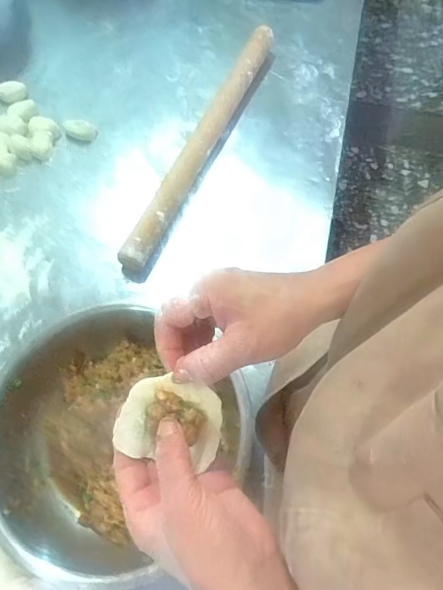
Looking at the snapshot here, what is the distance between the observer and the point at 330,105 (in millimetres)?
731

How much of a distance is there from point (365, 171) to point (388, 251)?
163.8 centimetres

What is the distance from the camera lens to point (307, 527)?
0.220 m

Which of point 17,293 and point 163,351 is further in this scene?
point 17,293

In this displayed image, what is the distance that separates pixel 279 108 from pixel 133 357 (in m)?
0.495

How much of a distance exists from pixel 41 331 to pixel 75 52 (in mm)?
546

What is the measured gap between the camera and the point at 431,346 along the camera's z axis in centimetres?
19.8

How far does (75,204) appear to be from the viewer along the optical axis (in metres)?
0.632

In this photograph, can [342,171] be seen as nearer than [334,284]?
No

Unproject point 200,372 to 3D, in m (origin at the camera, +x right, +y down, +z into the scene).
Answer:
(-0.013, 0.048, 0.264)

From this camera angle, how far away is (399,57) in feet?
6.778

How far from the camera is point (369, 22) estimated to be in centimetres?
213.3

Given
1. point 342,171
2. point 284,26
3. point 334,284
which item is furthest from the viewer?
point 342,171

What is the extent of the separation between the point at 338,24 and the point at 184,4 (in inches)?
12.11

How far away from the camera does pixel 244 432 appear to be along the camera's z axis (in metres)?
0.429

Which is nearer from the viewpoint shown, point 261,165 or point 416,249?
point 416,249

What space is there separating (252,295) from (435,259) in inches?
4.11

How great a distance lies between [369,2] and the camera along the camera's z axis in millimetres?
2229

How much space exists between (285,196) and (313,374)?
0.408m

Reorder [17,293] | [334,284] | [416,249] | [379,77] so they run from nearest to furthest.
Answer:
1. [416,249]
2. [334,284]
3. [17,293]
4. [379,77]

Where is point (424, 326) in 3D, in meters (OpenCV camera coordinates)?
(0.098, 0.015, 0.205)

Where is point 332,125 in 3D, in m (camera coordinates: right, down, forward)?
(0.187, -0.285, 0.713)

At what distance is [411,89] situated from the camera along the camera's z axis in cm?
196.6
